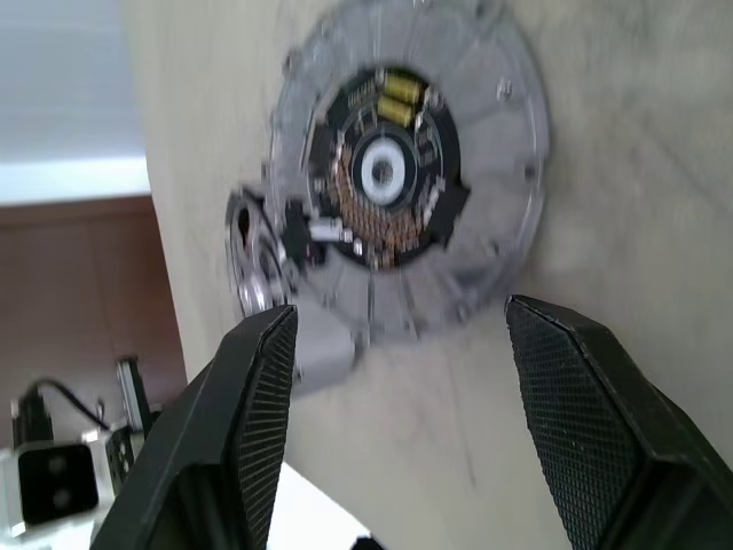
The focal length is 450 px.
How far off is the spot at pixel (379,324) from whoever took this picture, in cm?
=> 15.3 cm
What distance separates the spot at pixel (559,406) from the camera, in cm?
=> 7.8 cm
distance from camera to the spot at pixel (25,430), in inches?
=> 10.0 in
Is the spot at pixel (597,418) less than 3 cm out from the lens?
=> no
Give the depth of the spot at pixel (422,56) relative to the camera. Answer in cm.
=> 11.2 cm
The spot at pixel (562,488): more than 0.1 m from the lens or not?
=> no
